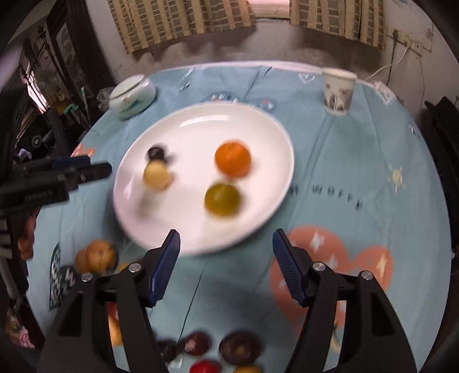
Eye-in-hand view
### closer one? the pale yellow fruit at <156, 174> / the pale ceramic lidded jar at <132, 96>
pale yellow fruit

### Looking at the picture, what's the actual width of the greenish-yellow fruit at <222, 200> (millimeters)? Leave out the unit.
40

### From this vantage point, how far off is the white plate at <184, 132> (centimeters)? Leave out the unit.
29.3

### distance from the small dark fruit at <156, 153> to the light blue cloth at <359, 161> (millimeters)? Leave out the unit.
299

